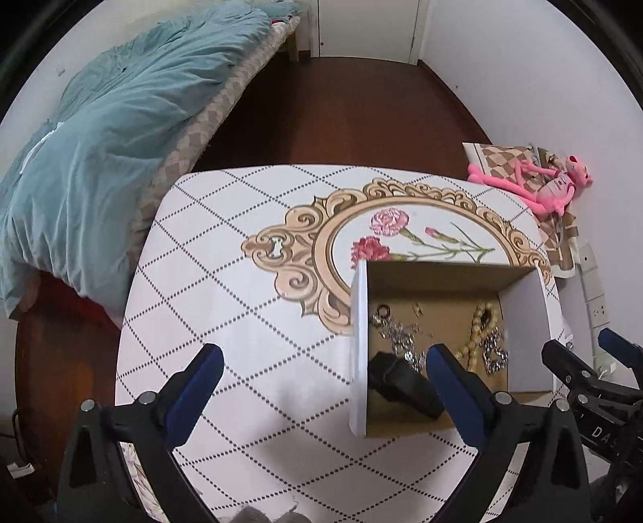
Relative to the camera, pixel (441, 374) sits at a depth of 9.4 cm.
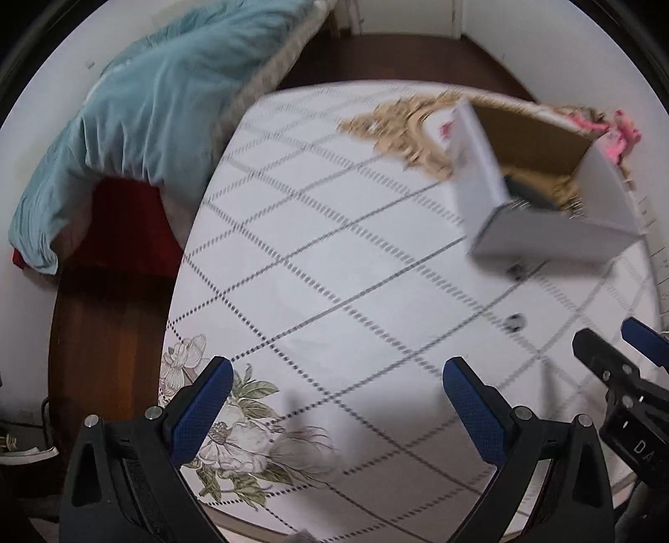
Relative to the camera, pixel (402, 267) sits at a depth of 18.9 cm.
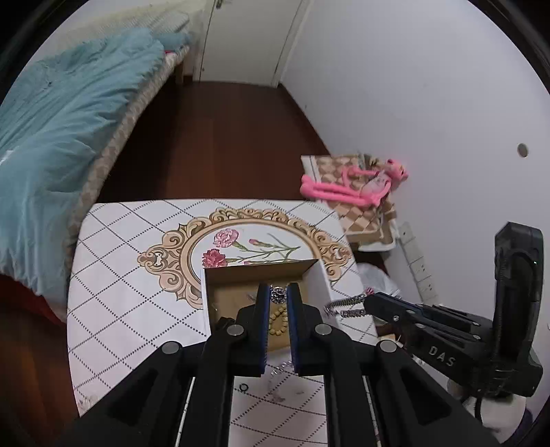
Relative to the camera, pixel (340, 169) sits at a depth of 94.0 cm.
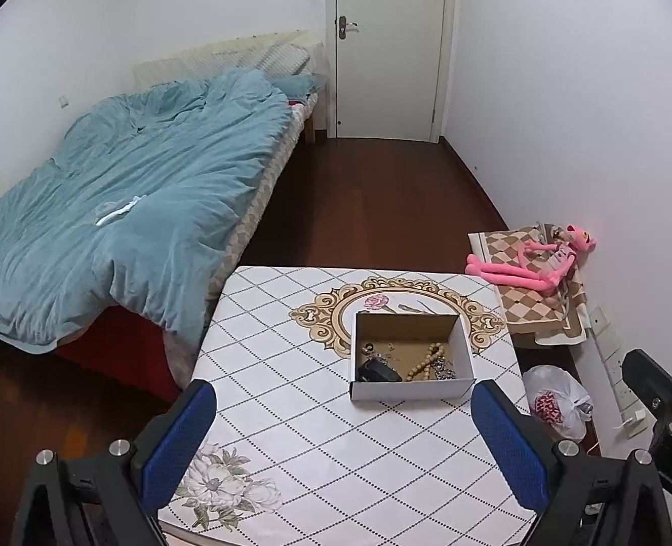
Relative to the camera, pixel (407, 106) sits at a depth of 217.7 cm.
